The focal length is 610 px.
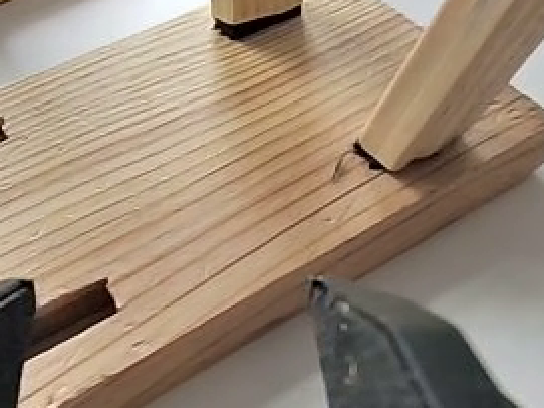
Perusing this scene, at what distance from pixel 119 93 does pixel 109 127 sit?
0.018m

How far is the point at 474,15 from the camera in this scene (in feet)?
0.539

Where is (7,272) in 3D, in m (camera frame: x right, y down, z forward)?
(-0.078, 0.020, 0.170)

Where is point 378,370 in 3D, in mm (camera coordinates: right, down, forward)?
(13, 21, 77)

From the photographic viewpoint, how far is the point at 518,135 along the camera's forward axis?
8.53 inches

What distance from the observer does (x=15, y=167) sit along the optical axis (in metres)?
0.198

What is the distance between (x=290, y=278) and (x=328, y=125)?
0.062 m

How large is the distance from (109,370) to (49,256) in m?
0.044

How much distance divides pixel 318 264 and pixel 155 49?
0.116 m

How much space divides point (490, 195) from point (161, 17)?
0.168 m

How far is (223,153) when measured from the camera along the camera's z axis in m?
0.205

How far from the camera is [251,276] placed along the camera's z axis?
0.174 meters

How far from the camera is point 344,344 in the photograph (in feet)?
0.295

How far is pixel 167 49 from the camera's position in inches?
9.55

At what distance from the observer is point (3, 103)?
0.716 ft

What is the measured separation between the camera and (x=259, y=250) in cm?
18.0

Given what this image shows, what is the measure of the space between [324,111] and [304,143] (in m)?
0.017

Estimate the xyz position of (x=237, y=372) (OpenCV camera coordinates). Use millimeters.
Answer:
(-10, 50, 178)
